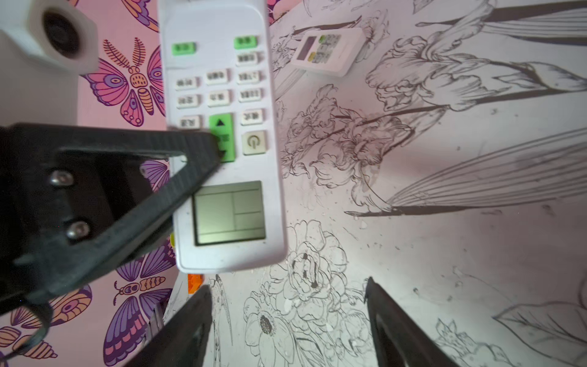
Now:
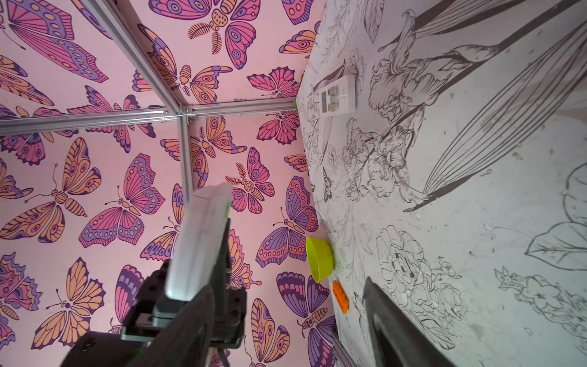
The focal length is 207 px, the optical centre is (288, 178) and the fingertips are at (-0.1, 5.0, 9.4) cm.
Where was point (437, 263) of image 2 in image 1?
[359, 284]
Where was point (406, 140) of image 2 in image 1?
[397, 136]
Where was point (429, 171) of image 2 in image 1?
[409, 181]
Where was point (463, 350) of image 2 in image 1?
out of view
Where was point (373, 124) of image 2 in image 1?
[359, 102]
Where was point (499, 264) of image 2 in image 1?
[448, 316]
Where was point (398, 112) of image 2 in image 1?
[404, 102]
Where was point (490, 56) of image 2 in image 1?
[578, 89]
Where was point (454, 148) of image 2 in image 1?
[462, 169]
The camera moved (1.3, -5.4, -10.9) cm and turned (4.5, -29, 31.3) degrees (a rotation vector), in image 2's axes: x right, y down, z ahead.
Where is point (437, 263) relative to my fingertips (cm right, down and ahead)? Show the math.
In image 1: (359, 284)
Lens distortion: small
With the camera's turn undone = (359, 284) rotated by (-4.5, 29, -31.3) degrees = (614, 245)
Parallax in x = 614 − 437 = 177 px
Pixels from centre = 614 − 288 = 326 px
Depth = (focal length × move right − pixels from centre × move ahead) / parallax = (207 × 1.3 − 326 × (-10.9)) / 177 = (269.1 − (-3553.4)) / 177 = 3822.5 / 177 = 21.6 cm
Right of the camera ≈ 15.6 cm
Down from the camera ≈ 8.3 cm
Offset = (right, down, depth) − fingertips = (15.6, 8.3, 21.6) − (-0.1, 5.0, 9.4) = (15.7, 3.3, 12.2) cm
Is that point where the fingertips would close? no
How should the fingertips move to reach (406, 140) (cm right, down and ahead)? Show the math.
In image 1: (397, 136)
Lens distortion: small
With the camera's turn undone = (397, 136) rotated by (-4.5, 29, -31.3) degrees = (521, 25)
Parallax in x = 521 − 406 = 115 px
Pixels from centre = 521 − 288 = 233 px
Depth = (focal length × move right − pixels from centre × move ahead) / parallax = (207 × 1.3 − 233 × (-10.9)) / 115 = (269.1 − (-2539.7)) / 115 = 2808.8 / 115 = 24.4 cm
Right of the camera ≈ 13.9 cm
Down from the camera ≈ -4.3 cm
Offset = (right, down, depth) − fingertips = (13.9, -4.3, 24.4) − (-0.1, 5.0, 9.4) = (14.0, -9.3, 15.0) cm
Is that point where the fingertips would close? no
